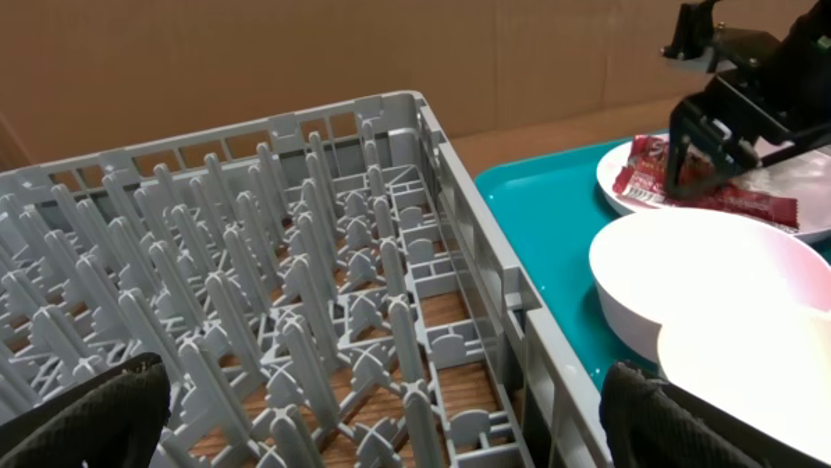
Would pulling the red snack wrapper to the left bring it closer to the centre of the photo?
yes
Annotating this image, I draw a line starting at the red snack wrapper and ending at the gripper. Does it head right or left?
left
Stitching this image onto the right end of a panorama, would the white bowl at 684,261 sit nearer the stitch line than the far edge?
no
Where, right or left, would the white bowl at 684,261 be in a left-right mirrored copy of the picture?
left
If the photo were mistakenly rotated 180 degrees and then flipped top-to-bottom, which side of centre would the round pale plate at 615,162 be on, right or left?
left
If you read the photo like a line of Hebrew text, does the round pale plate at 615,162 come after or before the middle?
before
